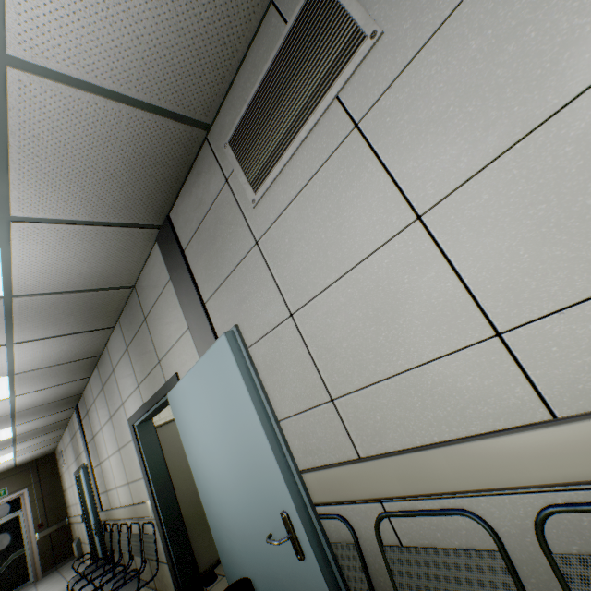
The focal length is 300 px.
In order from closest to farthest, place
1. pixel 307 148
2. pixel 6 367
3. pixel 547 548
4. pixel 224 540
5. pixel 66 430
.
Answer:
pixel 547 548 < pixel 307 148 < pixel 224 540 < pixel 6 367 < pixel 66 430

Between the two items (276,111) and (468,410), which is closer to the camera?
(468,410)

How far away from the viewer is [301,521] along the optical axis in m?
1.42

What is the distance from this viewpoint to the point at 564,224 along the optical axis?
0.84 metres

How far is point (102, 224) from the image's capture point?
225 centimetres

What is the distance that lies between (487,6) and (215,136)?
4.94 ft

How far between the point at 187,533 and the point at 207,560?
401 millimetres

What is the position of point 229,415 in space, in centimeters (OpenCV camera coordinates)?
(-40, 73, 181)

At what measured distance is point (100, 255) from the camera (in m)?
2.52

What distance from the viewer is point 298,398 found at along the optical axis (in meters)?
1.66

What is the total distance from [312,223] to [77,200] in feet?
5.37

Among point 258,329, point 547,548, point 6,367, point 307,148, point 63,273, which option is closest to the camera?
point 547,548

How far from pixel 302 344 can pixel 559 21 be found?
1.45 meters

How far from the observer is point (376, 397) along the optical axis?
132 centimetres

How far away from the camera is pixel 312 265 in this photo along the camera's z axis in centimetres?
148

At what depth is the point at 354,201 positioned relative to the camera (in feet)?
4.22

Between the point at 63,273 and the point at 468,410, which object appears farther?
the point at 63,273

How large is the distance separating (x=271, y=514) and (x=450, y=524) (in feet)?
3.05

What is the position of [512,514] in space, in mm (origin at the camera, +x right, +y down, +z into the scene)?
(738, 747, 1007)

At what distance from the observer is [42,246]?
216 centimetres

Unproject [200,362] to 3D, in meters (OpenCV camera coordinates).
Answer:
(-0.64, 0.45, 2.01)

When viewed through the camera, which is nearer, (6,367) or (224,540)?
(224,540)

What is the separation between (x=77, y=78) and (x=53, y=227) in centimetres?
108
